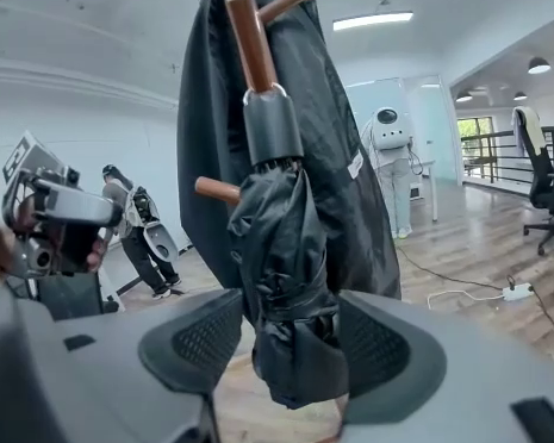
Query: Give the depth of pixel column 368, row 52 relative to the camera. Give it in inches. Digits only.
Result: 98.8
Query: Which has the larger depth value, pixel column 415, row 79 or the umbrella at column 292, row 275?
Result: pixel column 415, row 79
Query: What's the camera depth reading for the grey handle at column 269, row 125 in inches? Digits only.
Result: 4.1
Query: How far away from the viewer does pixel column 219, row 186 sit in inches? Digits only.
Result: 6.8
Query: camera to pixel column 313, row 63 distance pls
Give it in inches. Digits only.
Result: 6.3
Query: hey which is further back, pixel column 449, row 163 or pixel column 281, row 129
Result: pixel column 449, row 163
